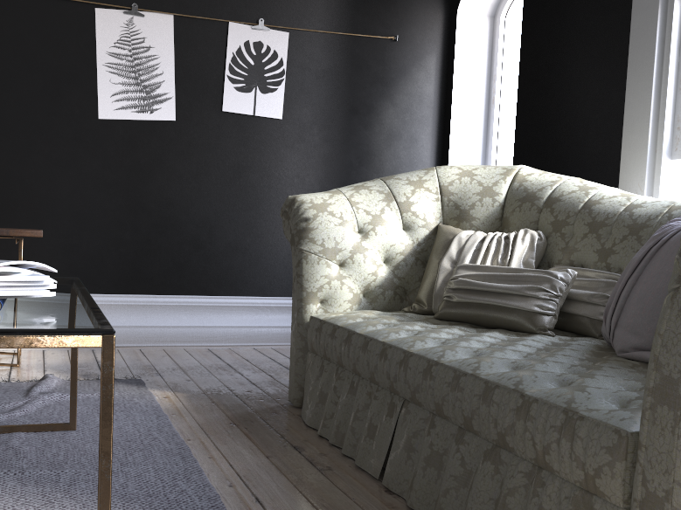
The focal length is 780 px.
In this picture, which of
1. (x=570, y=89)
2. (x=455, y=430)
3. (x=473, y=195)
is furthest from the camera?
(x=570, y=89)

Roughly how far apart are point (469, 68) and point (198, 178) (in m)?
2.10

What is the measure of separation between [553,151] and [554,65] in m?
0.50

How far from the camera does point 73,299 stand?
2004 millimetres

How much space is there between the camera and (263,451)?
269cm

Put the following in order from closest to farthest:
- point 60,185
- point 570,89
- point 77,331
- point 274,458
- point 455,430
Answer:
point 77,331
point 455,430
point 274,458
point 570,89
point 60,185

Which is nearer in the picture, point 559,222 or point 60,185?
point 559,222

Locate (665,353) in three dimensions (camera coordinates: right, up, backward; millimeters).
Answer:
(577, -174, -1357)

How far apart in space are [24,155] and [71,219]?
45 centimetres

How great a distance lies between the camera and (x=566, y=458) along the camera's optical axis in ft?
5.28

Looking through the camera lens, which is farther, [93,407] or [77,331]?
[93,407]

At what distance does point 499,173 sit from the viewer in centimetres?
357

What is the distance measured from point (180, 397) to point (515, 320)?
159cm

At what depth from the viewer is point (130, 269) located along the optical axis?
4919 millimetres

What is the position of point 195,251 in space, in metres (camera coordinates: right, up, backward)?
(-0.94, 0.02, -5.06)

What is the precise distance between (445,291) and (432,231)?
0.58 meters

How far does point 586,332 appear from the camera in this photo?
2683mm

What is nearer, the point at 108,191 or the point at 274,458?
the point at 274,458

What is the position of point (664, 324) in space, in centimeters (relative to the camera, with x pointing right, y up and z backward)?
(58, -12, -136)

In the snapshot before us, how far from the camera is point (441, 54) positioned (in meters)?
5.64

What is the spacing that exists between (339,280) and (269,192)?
1967 millimetres

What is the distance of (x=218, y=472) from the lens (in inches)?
95.2

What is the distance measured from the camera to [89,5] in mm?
4779
